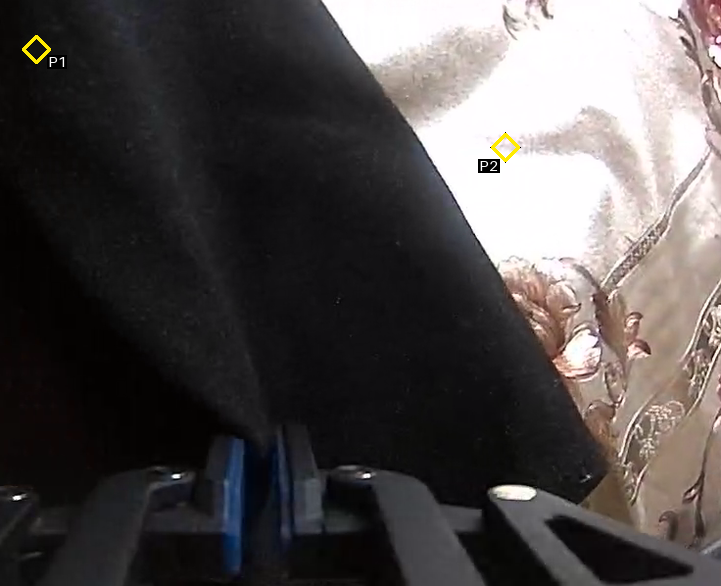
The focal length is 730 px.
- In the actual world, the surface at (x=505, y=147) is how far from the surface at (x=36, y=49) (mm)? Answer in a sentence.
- The surface at (x=36, y=49) lies at a distance from the surface at (x=505, y=147) of about 183 mm.
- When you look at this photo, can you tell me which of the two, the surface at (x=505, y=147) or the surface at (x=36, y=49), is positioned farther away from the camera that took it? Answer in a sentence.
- Measured from the camera, the farther of the surface at (x=505, y=147) and the surface at (x=36, y=49) is the surface at (x=505, y=147).
